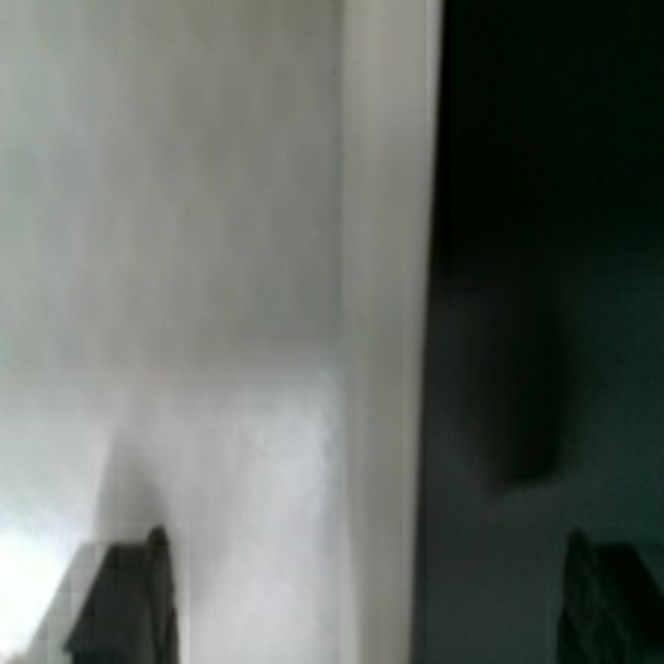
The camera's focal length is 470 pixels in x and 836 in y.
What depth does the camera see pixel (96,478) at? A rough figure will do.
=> 91 mm
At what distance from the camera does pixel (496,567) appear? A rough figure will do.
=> 105 mm
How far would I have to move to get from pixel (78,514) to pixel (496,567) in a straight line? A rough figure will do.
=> 88 mm
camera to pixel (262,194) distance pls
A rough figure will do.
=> 82 mm
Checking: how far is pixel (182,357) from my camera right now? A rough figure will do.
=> 88 mm
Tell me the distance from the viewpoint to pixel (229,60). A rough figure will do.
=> 77 mm
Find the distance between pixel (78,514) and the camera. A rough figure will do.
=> 93 mm
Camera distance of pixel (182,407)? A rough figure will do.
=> 90 mm
